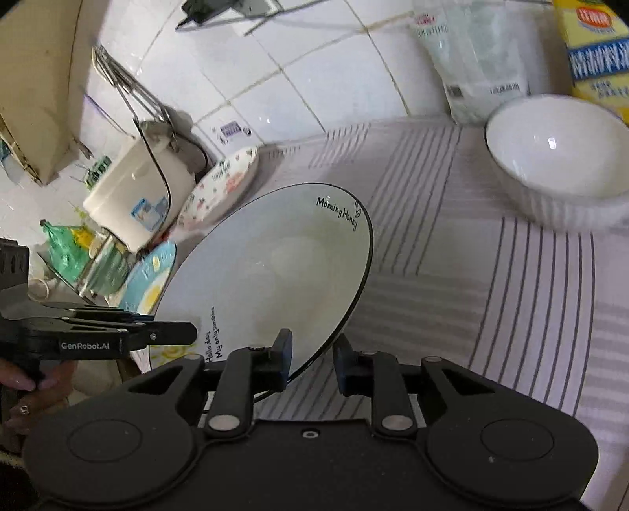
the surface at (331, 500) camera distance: 3.7 centimetres
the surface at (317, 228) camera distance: 18.5 centimetres
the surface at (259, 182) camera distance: 42.6 centimetres
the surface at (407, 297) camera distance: 18.1 centimetres
